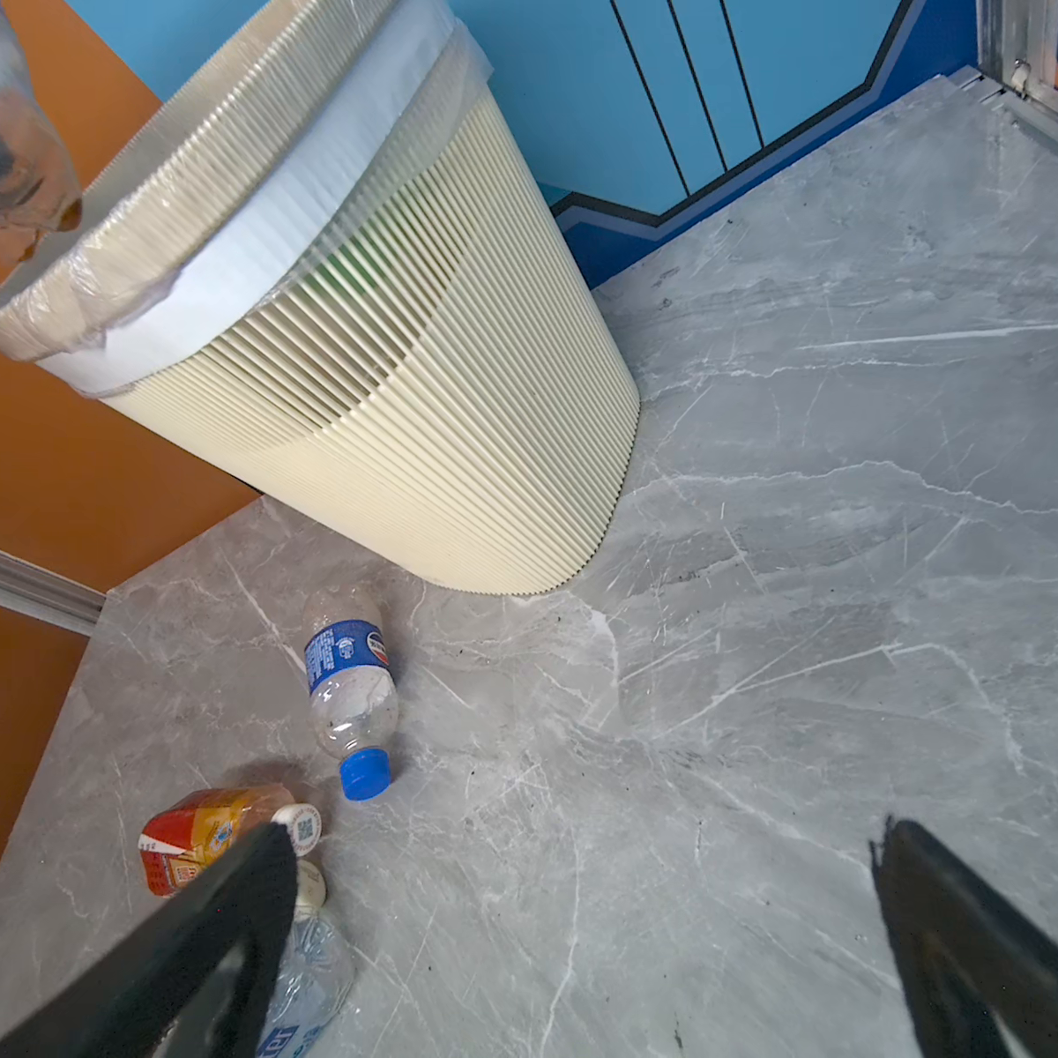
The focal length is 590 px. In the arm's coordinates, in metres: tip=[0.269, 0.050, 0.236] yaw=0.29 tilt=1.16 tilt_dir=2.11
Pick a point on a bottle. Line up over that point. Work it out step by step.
Bottle: at (353, 699)
Going straight down, the gripper lands at: (842, 923)
Gap right in the image ≈ -0.277 m
Gap up in the image ≈ 0.127 m
Image right, in the arm's axes = (cos(yaw), sin(yaw)) = (cos(0.29), sin(0.29)) = (0.958, 0.286)
Image up, in the arm's axes = (-sin(yaw), cos(yaw)) = (-0.286, 0.958)
Move = gap right * image right + gap up * image up = -0.277 * (0.958, 0.286) + 0.127 * (-0.286, 0.958) = (-0.302, 0.042) m
Goal = tip + move = (0.269, 0.050) + (-0.302, 0.042) = (-0.033, 0.092) m
Distance to move = sqrt((-0.302)^2 + 0.042^2) = 0.305 m
Lined up before the move (within 0.02 m)? 0.305 >= 0.02, so no
